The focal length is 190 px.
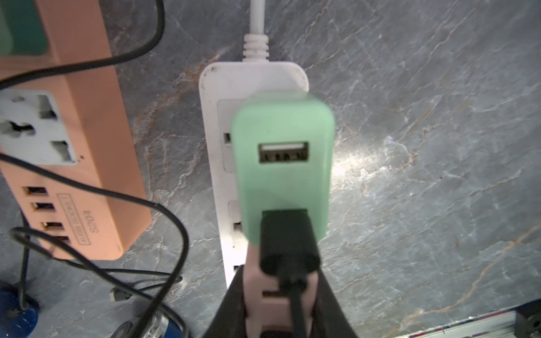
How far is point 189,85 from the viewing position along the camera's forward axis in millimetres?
110

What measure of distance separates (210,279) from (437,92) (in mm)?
213

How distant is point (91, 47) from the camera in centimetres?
9.2

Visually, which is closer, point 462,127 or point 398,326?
point 462,127

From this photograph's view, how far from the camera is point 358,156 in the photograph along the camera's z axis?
12.8 centimetres

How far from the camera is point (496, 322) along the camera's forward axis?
0.659 feet

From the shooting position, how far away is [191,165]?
12.9 centimetres

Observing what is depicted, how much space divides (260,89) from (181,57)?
5.7 centimetres

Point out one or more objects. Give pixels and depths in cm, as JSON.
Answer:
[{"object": "white strip", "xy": [217, 97], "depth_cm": 8.4}]

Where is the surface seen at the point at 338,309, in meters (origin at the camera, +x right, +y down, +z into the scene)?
(0.023, 0.046, 0.066)

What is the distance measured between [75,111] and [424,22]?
0.178 meters

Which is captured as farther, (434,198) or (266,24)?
(434,198)

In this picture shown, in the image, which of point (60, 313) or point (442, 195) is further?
point (60, 313)

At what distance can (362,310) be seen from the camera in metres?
0.189

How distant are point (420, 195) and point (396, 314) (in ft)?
0.434

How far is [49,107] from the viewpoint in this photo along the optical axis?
8.7 cm

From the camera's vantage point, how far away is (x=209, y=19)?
0.324 ft

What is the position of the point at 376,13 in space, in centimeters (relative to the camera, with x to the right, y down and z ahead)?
(5.4, -7.5, 9.9)
